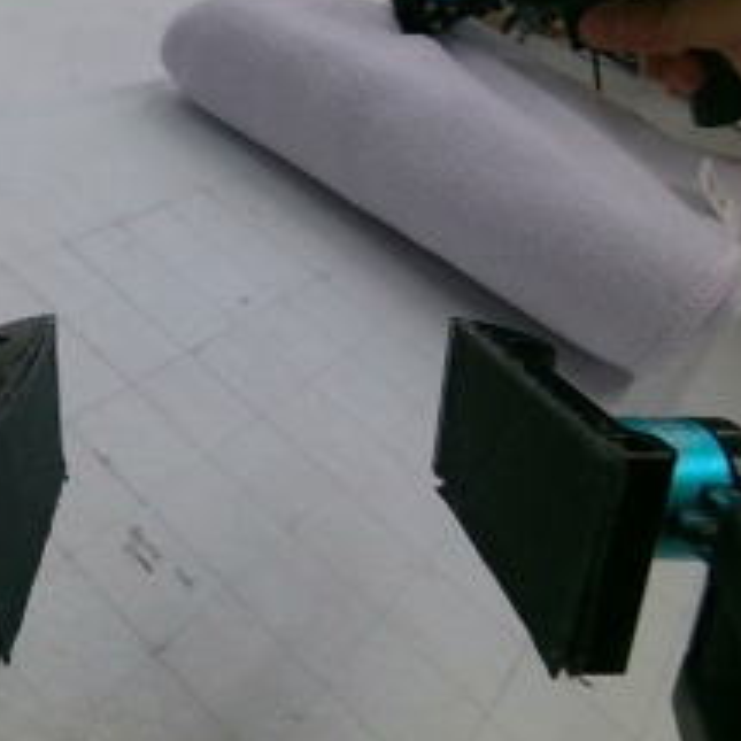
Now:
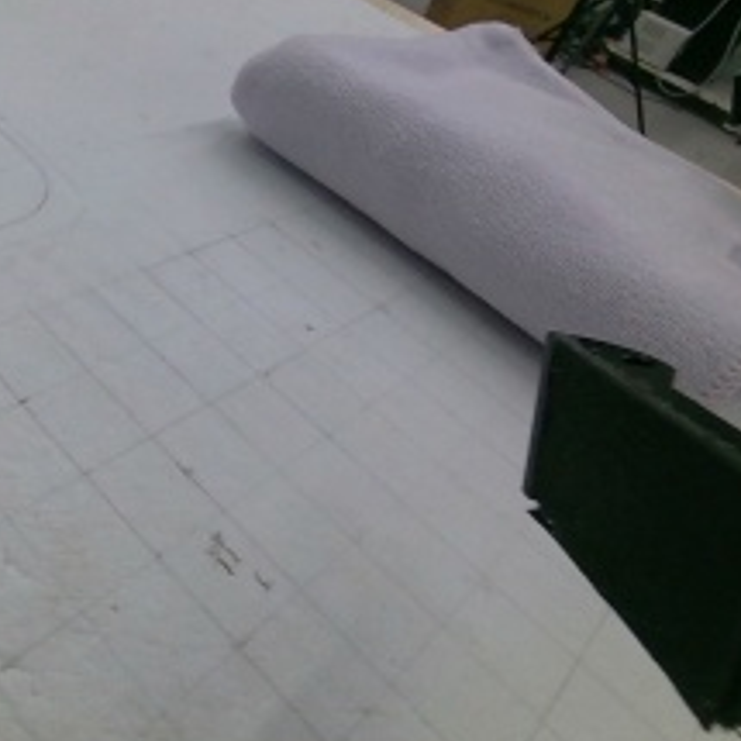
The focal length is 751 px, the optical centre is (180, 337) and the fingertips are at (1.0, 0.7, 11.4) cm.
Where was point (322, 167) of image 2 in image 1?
[258, 126]
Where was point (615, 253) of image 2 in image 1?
[565, 187]
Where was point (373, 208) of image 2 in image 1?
[314, 168]
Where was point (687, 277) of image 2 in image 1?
[640, 208]
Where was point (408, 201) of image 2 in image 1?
[349, 150]
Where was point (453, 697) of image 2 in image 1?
[391, 695]
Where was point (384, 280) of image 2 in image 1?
[327, 248]
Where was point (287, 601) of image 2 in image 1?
[212, 598]
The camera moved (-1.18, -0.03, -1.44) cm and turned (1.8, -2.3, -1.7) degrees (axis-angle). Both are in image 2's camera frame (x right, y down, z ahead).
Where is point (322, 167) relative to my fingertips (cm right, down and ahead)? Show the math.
Same point in image 1: (258, 126)
Lens distortion: small
Corrected for the turn = (258, 126) rotated by (-1.8, 2.3, 1.7) degrees = (294, 153)
Shift in x = 294 − 322 = -28 px
Pixels from centre = 294 − 180 = 114 px
Depth = (focal length × move right − pixels from centre × move ahead) ÷ shift = (751 × (-1.18) − 114 × (-1.44)) ÷ (-28) = (-886.18 − (-164.16)) ÷ (-28) = -722.02 ÷ (-28) = 25.8 cm
Right of the camera = (x − centre x) × depth ÷ focal length = (322 − 180) × 25.8 ÷ 751 = 4.9 cm
Down from the camera = (y − centre y) × depth ÷ focal length = (167 − 337) × 25.8 ÷ 751 = -5.8 cm
Offset = (right, down, depth) − fingertips = (4.9, -5.8, 25.8) − (1.0, 0.7, 11.4) = (3.9, -6.5, 14.4) cm
Would closing now pinch that exact spot? no
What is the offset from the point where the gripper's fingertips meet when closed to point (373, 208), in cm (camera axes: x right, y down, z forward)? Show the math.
Same point in image 1: (314, 168)
Lens distortion: small
Corrected for the turn = (314, 168) rotated by (-1.8, 2.3, 1.7) degrees = (349, 196)
Shift in x = 349 − 373 = -24 px
Pixels from centre = 349 − 180 = 169 px
Depth = (focal length × move right − pixels from centre × move ahead) ÷ shift = (751 × (-1.18) − 169 × (-1.44)) ÷ (-24) = (-886.18 − (-243.36)) ÷ (-24) = -642.82 ÷ (-24) = 26.8 cm
Right of the camera = (x − centre x) × depth ÷ focal length = (373 − 180) × 26.8 ÷ 751 = 6.9 cm
Down from the camera = (y − centre y) × depth ÷ focal length = (208 − 337) × 26.8 ÷ 751 = -4.6 cm
Offset = (right, down, depth) − fingertips = (6.9, -4.6, 26.8) − (1.0, 0.7, 11.4) = (5.9, -5.3, 15.4) cm
Would closing now pinch that exact spot? no
